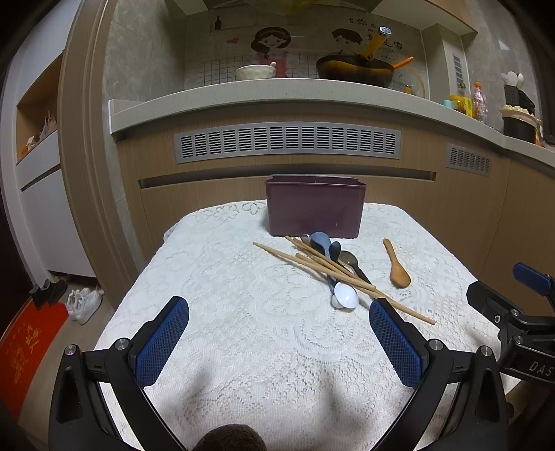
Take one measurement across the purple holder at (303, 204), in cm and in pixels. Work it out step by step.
True span ≈ 17.7 cm
Edge pixels: (267, 204), (362, 207)
Span in pixels = √((362 - 267)² + (207 - 204)²) = 95 px
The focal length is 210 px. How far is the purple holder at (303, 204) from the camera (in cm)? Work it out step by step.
Depth = focal length × true span / span in pixels = 210 × 17.7 / 95 = 39.1 cm
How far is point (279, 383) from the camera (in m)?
0.163
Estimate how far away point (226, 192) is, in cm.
53.0
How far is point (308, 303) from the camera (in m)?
0.259
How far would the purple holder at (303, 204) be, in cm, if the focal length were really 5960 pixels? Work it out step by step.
Depth = focal length × true span / span in pixels = 5960 × 17.7 / 95 = 1110.4 cm
